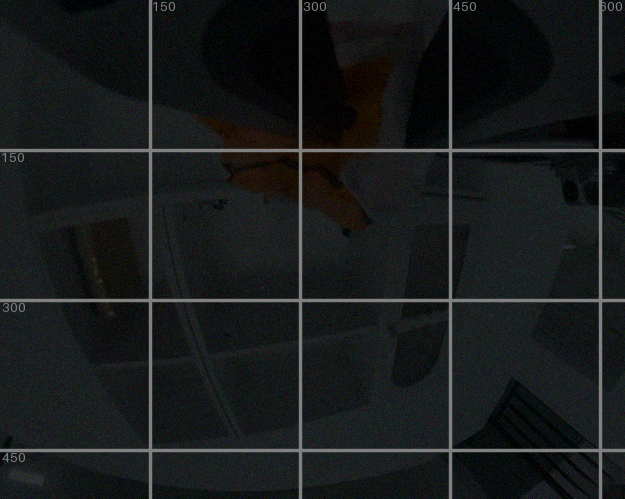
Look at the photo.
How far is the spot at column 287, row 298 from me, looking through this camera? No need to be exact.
Approximately 26 inches.
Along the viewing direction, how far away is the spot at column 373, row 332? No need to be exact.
I'd say 22 inches.
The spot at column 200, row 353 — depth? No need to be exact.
The depth is 18 inches.
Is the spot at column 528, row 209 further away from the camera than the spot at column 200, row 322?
yes
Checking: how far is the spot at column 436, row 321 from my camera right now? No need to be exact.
The spot at column 436, row 321 sits about 22 inches away.
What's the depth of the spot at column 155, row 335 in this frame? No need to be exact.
20 inches from the camera.
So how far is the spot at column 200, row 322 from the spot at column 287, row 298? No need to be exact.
Roughly 10 inches.
